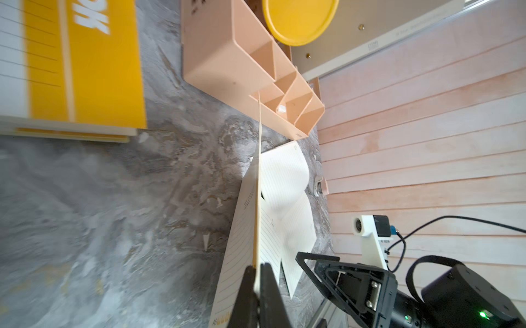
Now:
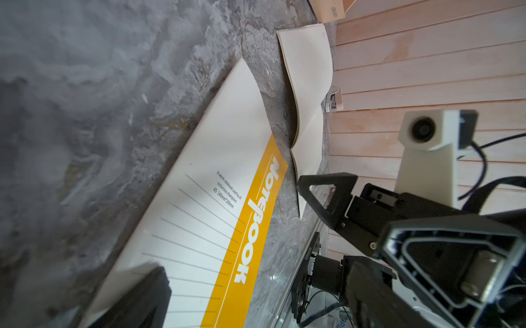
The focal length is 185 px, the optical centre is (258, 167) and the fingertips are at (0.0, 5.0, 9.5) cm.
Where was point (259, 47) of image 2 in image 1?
[235, 172]
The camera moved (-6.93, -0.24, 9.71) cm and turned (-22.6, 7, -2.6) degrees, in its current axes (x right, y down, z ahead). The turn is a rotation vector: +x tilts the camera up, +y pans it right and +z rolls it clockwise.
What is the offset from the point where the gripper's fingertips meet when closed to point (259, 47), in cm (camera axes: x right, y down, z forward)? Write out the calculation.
Match in image 1: (235, 172)
Lens distortion: small
With the camera's turn undone = (235, 172) rotated by (22.6, -7, 2.6) degrees = (210, 93)
Parallax in x = 210 − 259 = -49 px
Pixels from centre = 210 − 258 = -48 px
Depth = (focal length × move right − pixels from centre × move ahead) / parallax = (185 × (-6.93) − (-48) × 9.71) / (-49) = (-1282.05 − (-466.08)) / (-49) = -815.97 / (-49) = 16.7 cm
Right of the camera ≈ 0.1 cm
Down from the camera ≈ -10.3 cm
From the fingertips = (right, down, depth) − fingertips = (0.1, -10.3, 16.7) − (0.0, 5.0, 9.5) = (0.1, -15.3, 7.2) cm
Would closing now pinch that exact spot? no
